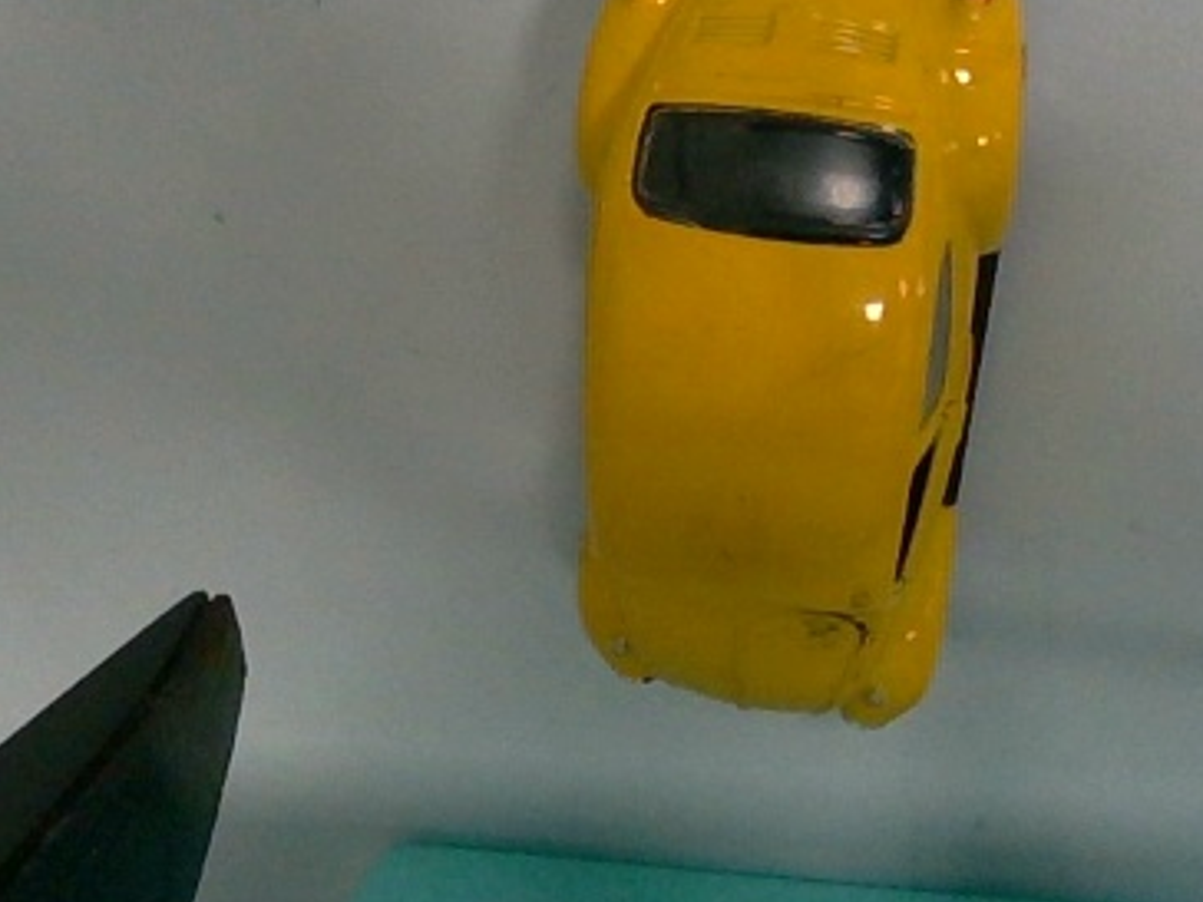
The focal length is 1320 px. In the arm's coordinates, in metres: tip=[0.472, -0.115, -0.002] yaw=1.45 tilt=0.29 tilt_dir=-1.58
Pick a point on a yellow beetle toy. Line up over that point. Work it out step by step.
Yellow beetle toy: pixel (781, 345)
Spot straight below the gripper: (807, 407)
Gap right in the picture ≈ -0.003 m
Gap up in the picture ≈ 0.005 m
Picture right, in the arm's axes = (cos(yaw), sin(yaw)) = (cos(1.45), sin(1.45)) = (0.121, 0.993)
Picture up, in the arm's axes = (-sin(yaw), cos(yaw)) = (-0.993, 0.121)
Move = gap right × picture right + gap up × picture up = -0.003 × (0.121, 0.993) + 0.005 × (-0.993, 0.121) = (-0.005, -0.002) m
Goal = tip + move = (0.472, -0.115) + (-0.005, -0.002) = (0.467, -0.117) m
Length of the move = √((-0.005)² + (-0.002)²) = 0.005 m
Lined up already (within 0.02 m)? 0.005 < 0.02, so yes
